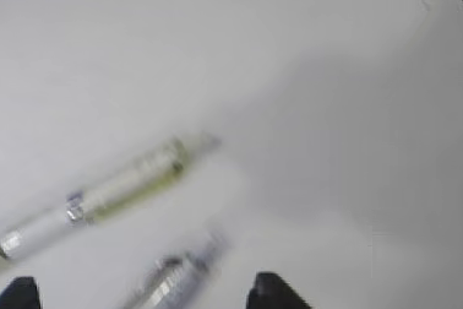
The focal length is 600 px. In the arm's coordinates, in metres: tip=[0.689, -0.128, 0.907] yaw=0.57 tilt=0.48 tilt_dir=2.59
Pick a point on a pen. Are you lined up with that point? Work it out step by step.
Pen: at (161, 167)
Going straight down, the gripper lands at: (201, 230)
Error right in the picture ~ -0.015 m
Error up in the picture ~ 0.025 m
Picture right, in the arm's axes = (cos(yaw), sin(yaw)) = (cos(0.57), sin(0.57)) = (0.842, 0.540)
Picture up, in the arm's axes = (-sin(yaw), cos(yaw)) = (-0.540, 0.842)
Move = error right * picture right + error up * picture up = -0.015 * (0.842, 0.540) + 0.025 * (-0.540, 0.842) = (-0.026, 0.013) m
Goal = tip + move = (0.689, -0.128) + (-0.026, 0.013) = (0.663, -0.115) m
Length of the move = sqrt((-0.026)**2 + 0.013**2) = 0.029 m
Lined up (within 0.02 m)? 0.029 >= 0.02, so no
